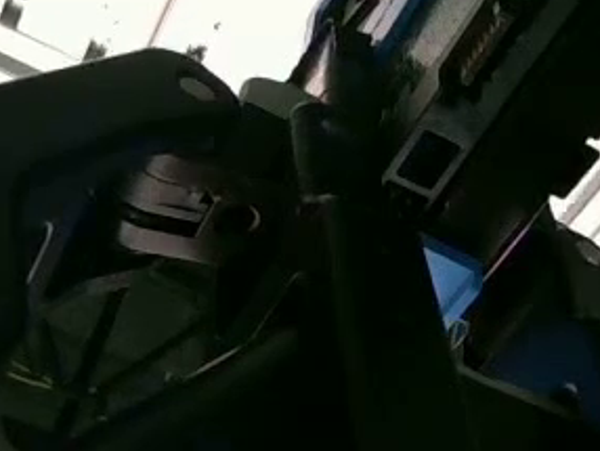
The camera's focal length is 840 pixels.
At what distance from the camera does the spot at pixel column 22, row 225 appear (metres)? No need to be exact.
The camera is 0.08 metres from the spot at pixel column 22, row 225.

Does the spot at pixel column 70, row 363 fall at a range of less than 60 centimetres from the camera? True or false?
False.

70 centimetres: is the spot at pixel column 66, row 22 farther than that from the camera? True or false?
False.

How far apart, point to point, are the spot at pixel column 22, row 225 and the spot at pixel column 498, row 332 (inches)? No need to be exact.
Close to 3 inches.

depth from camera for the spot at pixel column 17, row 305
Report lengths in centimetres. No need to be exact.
Depth: 7 centimetres.

